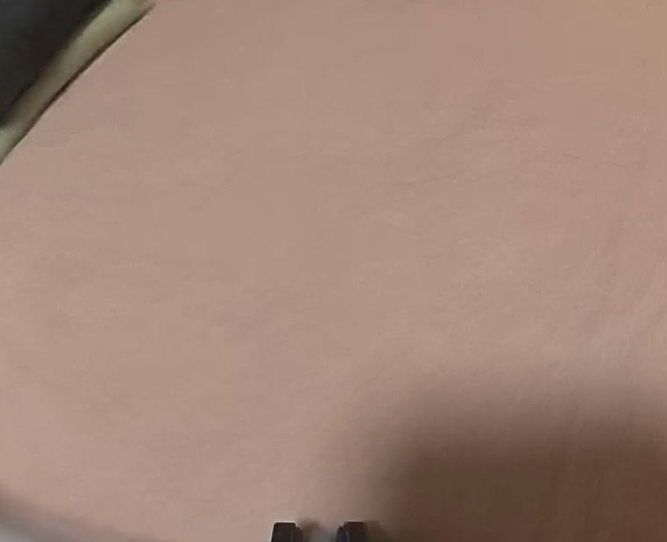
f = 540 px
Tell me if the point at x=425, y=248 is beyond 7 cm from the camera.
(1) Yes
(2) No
(1)
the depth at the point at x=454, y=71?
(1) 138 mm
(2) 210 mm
(2)
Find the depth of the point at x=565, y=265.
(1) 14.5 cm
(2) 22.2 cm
(1)
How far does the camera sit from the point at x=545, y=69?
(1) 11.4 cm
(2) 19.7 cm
(2)
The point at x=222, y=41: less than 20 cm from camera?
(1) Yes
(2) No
(2)
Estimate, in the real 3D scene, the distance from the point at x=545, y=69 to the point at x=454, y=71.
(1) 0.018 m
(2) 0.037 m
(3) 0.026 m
(2)
